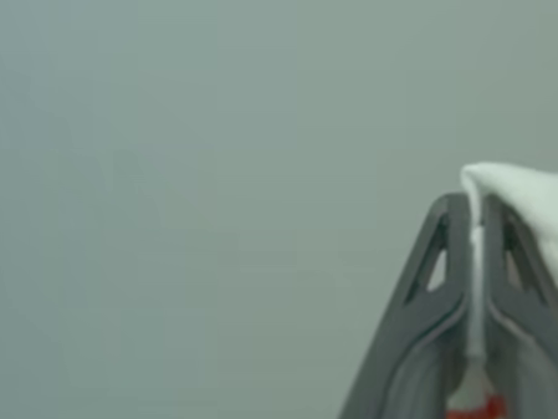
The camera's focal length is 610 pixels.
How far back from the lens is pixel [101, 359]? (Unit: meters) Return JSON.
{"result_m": 0.487}

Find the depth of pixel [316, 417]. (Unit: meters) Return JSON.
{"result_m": 0.522}

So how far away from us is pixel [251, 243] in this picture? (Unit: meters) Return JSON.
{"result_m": 0.518}

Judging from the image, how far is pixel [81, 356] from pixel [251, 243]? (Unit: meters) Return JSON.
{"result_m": 0.140}

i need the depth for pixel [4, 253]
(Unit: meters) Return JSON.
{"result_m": 0.474}

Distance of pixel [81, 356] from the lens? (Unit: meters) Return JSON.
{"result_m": 0.484}

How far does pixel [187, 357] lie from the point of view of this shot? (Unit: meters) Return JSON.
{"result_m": 0.501}

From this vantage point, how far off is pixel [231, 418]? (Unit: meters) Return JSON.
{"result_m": 0.507}

